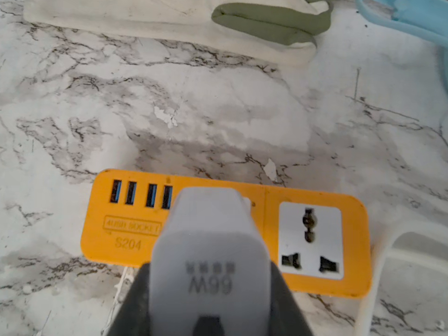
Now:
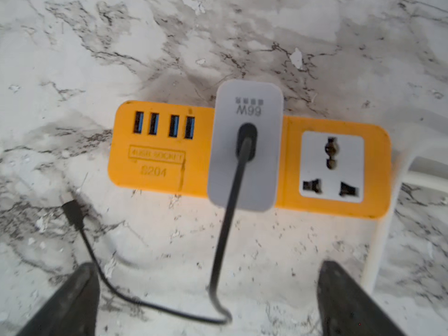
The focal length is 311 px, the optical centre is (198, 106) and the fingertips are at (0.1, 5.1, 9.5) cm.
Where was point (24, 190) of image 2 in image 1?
out of view
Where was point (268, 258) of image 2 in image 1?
out of view
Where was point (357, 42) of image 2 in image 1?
[329, 151]
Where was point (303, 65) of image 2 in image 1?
[278, 177]
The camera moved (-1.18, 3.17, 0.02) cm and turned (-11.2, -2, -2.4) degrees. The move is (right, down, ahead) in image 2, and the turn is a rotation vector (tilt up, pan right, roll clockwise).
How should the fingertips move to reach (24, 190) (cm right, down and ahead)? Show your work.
Match in image 1: out of view, so can't triangulate
Estimated depth ≈ 21.7 cm
Right of the camera ≈ -12.2 cm
Down from the camera ≈ 5.5 cm
Offset = (right, down, depth) − fingertips = (-12.2, 5.5, 21.7) − (0.1, 5.1, 9.5) = (-12.3, 0.4, 12.2) cm
Between the fingers? no
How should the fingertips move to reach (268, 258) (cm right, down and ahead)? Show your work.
Match in image 1: out of view, so can't triangulate
Estimated depth ≈ 19.5 cm
Right of the camera ≈ 4.3 cm
Down from the camera ≈ 8.9 cm
Offset = (right, down, depth) − fingertips = (4.3, 8.9, 19.5) − (0.1, 5.1, 9.5) = (4.2, 3.8, 10.0) cm
Between the fingers? no
